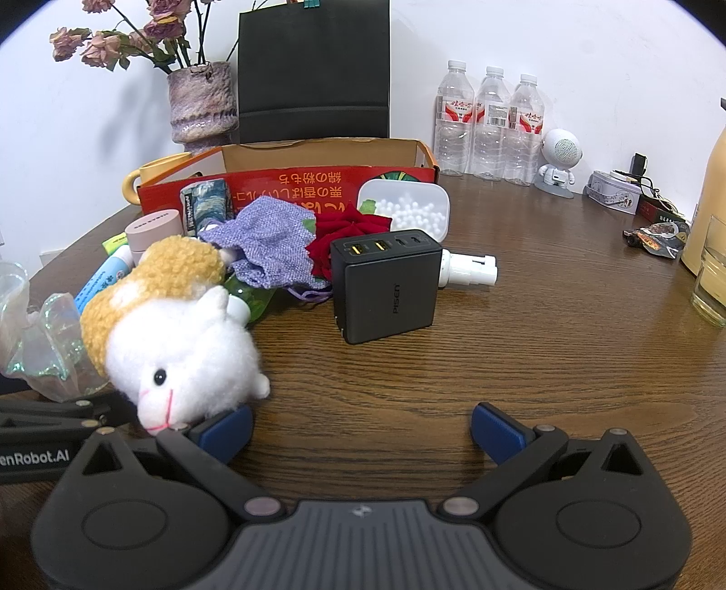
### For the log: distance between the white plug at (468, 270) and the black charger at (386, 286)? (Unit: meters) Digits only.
0.088

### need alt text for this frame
A robot gripper faces a cluttered dark wooden table with a plush toy, a black charger and a red cardboard box.

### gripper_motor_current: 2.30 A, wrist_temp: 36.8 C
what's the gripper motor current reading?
The gripper motor current is 2.30 A.

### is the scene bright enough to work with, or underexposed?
Bright enough, well lit

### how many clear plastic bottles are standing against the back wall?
There are three clear plastic bottles by the back wall.

